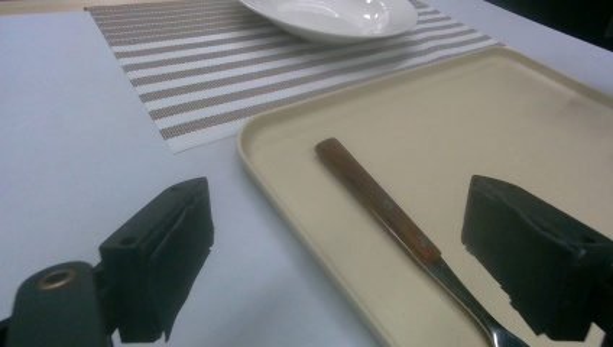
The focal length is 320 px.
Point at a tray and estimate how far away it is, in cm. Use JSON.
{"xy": [470, 123], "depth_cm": 27.1}
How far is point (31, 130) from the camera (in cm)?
19.7
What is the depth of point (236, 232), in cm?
16.9
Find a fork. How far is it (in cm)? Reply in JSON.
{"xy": [376, 198], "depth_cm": 18.7}
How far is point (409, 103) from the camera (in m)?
0.279
